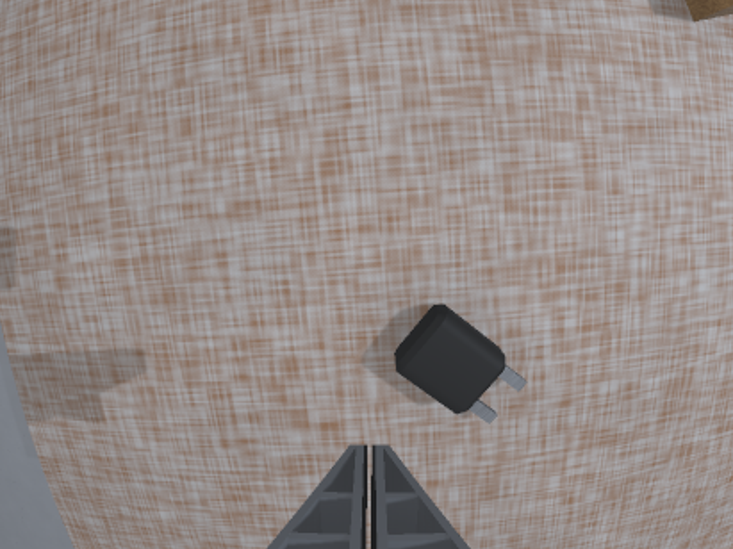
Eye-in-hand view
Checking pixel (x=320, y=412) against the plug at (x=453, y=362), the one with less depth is the plug at (x=453, y=362).
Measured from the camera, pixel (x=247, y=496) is 26.6cm away.
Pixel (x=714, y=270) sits 23.5cm from the camera.
